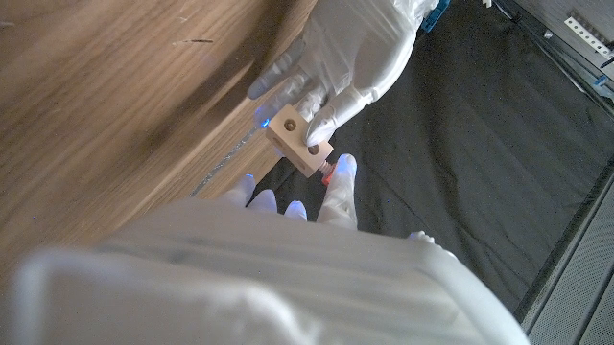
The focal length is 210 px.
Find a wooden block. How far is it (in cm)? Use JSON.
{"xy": [286, 128], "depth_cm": 21.9}
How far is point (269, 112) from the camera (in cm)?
24.8
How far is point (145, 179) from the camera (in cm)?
25.2
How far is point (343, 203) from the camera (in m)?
0.13
